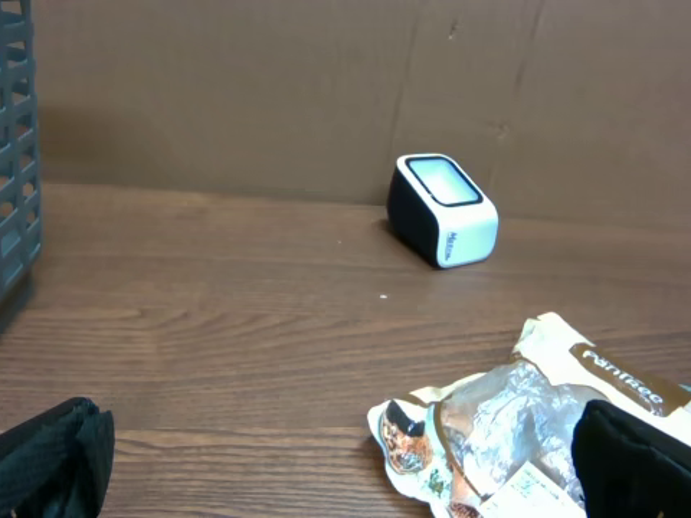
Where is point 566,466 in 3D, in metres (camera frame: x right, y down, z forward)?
(0.123, 0.116, 0.263)

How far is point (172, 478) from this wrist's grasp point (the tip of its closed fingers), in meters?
0.209

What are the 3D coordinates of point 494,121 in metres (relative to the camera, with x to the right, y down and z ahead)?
(0.192, -0.178, 0.611)

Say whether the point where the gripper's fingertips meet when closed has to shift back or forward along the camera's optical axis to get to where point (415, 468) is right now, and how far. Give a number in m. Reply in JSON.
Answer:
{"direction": "forward", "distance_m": 0.178}

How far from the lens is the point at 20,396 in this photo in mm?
289

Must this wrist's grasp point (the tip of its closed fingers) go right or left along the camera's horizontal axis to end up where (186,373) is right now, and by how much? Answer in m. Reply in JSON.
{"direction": "left", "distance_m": 0.109}

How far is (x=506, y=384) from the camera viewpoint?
30.3 cm

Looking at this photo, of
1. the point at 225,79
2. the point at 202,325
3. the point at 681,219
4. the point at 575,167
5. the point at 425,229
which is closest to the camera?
the point at 202,325

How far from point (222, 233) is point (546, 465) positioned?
384mm

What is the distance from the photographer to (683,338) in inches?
18.34

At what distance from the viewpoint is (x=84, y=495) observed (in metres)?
0.086

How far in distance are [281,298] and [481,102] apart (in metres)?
0.370

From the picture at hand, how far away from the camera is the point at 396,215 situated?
0.561 metres

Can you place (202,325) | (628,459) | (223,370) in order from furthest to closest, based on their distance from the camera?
(202,325)
(223,370)
(628,459)

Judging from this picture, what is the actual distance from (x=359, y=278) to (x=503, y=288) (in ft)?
0.510

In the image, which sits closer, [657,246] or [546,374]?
[546,374]

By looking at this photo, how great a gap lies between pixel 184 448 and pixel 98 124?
1.474 ft

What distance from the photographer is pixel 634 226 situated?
2.347 feet

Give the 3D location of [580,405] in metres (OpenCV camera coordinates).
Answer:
(0.146, 0.091, 0.294)

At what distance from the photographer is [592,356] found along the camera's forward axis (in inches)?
13.50

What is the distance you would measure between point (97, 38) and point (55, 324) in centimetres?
34.7

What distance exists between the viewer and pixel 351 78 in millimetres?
566

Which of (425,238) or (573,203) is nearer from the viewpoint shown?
(425,238)

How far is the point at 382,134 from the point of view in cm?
60.5

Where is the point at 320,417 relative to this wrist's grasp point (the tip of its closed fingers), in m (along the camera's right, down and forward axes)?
(-0.012, 0.073, 0.218)

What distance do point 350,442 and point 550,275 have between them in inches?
13.79

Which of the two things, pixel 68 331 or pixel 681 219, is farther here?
pixel 681 219
